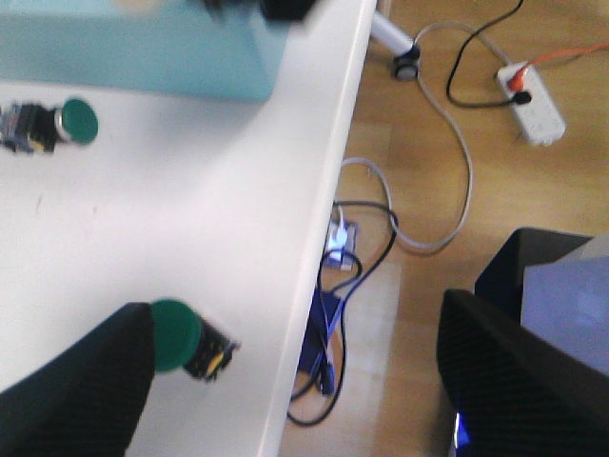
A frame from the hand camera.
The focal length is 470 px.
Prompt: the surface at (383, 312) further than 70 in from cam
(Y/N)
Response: N

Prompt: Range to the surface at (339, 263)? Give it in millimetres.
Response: 1081 mm

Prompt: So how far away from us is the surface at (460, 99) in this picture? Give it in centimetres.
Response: 117.6 cm

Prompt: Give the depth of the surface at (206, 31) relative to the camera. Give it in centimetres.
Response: 29.5 cm

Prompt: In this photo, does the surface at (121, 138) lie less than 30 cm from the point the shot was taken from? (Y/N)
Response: N

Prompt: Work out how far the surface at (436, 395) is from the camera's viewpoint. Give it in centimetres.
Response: 95.9 cm

